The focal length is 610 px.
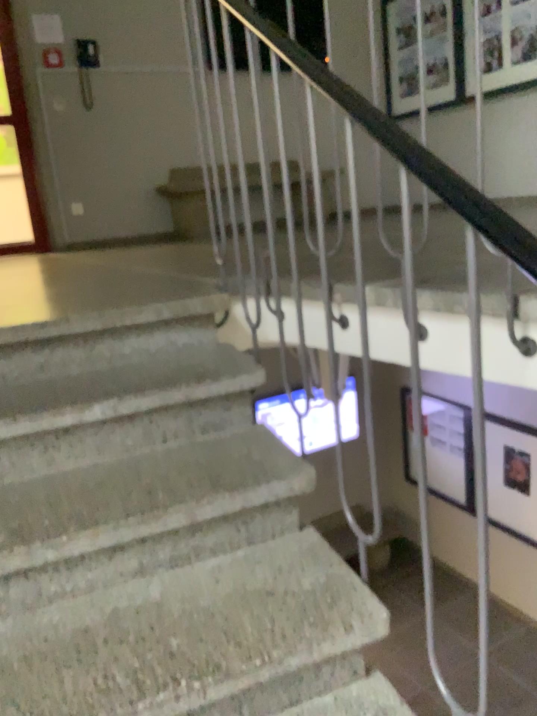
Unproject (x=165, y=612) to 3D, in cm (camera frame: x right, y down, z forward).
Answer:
(-19, 49, 114)

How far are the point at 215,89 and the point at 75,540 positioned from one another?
116 centimetres

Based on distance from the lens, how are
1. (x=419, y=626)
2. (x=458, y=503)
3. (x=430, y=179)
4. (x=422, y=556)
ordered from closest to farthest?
(x=430, y=179) < (x=458, y=503) < (x=422, y=556) < (x=419, y=626)

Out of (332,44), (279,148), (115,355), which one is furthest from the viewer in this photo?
(115,355)

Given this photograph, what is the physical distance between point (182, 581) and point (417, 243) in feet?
4.65

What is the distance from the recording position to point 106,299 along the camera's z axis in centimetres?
201

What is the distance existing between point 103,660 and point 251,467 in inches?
19.7

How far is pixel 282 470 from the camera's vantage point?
137 cm

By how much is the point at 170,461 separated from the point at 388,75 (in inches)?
40.4

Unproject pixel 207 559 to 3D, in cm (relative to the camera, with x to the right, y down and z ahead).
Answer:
(-13, 45, 132)

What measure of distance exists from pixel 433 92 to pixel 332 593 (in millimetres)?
1053

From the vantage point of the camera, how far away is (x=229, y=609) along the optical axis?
3.72ft

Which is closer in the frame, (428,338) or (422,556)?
(422,556)

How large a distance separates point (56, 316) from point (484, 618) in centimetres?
141

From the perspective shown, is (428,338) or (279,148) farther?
(428,338)

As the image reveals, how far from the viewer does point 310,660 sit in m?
1.07

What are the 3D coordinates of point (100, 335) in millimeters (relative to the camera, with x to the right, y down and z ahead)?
(-481, -42, 1749)

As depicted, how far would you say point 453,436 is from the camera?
2.95 ft

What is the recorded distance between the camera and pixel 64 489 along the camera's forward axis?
134cm

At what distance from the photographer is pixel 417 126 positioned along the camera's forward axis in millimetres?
1357

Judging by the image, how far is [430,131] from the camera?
4.37 feet

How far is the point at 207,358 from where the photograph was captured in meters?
1.65

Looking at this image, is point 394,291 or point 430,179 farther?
point 394,291
